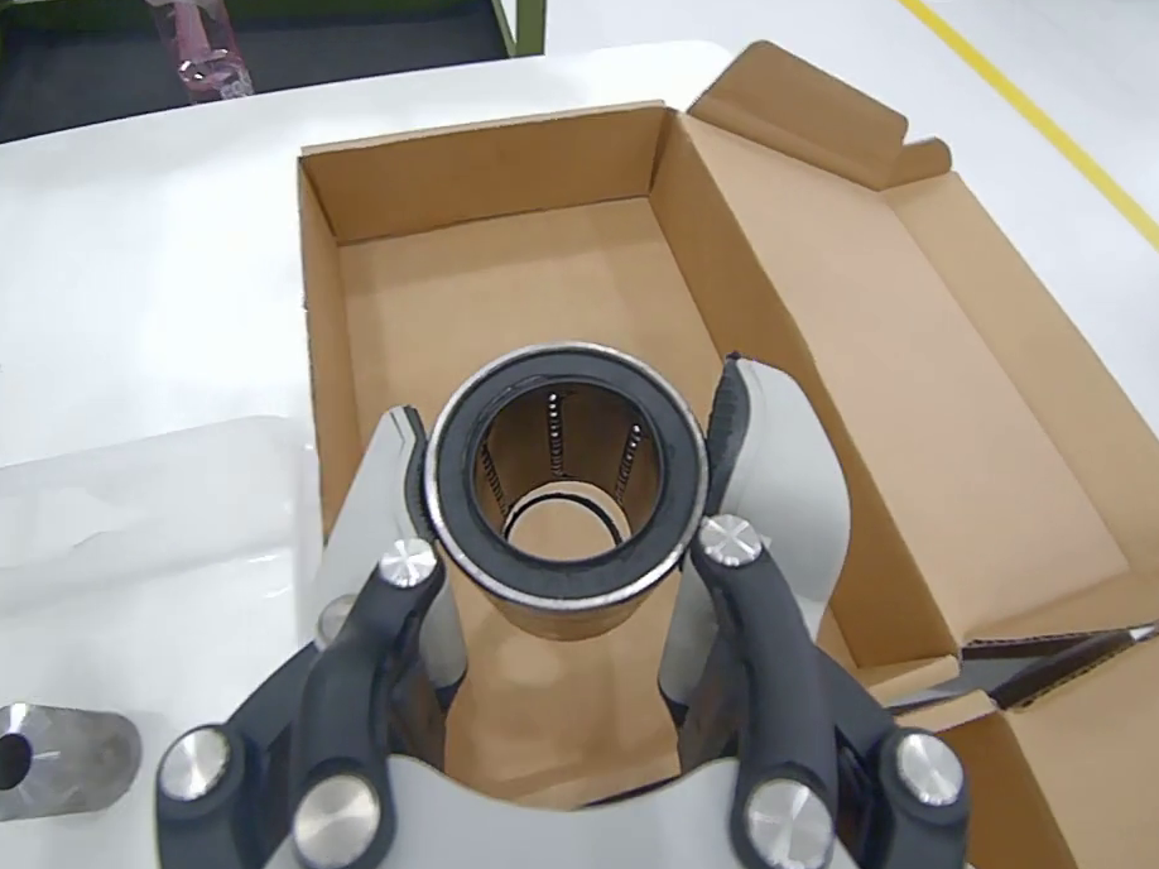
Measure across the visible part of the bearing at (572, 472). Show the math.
Actual size ≈ 5.0 cm
Opposite edges: (468, 577), (665, 381)
Apparent size = √((665 - 468)² + (577 - 381)²) = 278 px
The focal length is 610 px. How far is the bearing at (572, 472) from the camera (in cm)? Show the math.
Depth = focal length × actual size / apparent size = 610 × 5.0 / 278 = 11.0 cm
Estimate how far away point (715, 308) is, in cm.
34.3
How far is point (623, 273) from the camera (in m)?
0.37
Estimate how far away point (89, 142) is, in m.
0.41
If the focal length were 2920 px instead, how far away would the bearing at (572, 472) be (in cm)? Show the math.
Depth = focal length × actual size / apparent size = 2920 × 5.0 / 278 = 52.5 cm
